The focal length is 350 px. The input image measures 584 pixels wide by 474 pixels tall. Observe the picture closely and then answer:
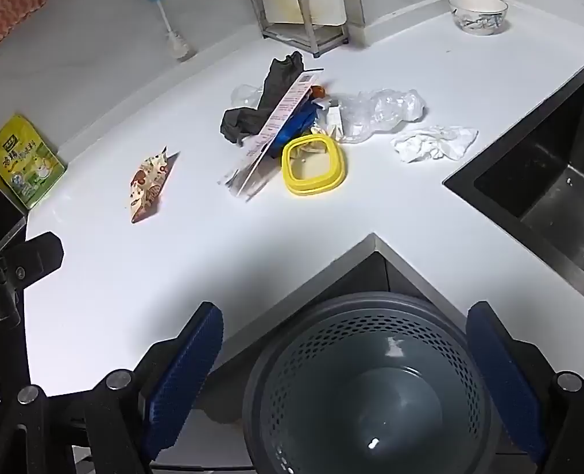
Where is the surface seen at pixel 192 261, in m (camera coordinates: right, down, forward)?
(-0.115, 0.028, 0.394)

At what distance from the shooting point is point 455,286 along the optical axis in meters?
0.287

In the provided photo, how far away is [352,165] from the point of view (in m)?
0.407

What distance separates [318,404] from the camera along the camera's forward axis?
1.634ft

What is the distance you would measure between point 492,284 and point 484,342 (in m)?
0.222

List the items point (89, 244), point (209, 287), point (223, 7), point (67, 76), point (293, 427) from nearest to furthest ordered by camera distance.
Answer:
1. point (209, 287)
2. point (293, 427)
3. point (89, 244)
4. point (67, 76)
5. point (223, 7)

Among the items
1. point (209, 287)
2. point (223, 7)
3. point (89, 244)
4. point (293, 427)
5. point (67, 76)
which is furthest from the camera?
point (223, 7)

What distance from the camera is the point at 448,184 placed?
1.153ft

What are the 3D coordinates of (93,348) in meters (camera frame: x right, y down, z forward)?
(-0.245, 0.134, 0.366)

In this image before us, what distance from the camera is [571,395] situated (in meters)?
0.056

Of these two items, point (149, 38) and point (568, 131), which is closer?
point (568, 131)

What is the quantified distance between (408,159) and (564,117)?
0.954ft

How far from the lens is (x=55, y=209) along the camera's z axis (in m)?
0.575

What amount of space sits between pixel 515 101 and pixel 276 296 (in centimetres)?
41.3

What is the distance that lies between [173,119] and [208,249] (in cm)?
33.8

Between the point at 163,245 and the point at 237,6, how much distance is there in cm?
56.0

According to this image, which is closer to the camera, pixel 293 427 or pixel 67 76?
pixel 293 427

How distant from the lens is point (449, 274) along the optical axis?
296 mm

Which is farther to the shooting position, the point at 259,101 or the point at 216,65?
the point at 216,65

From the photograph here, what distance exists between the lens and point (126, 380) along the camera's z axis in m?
0.077

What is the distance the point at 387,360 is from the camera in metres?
0.516

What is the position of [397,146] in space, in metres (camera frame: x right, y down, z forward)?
(0.125, -0.109, 0.401)

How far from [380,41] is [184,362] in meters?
0.661
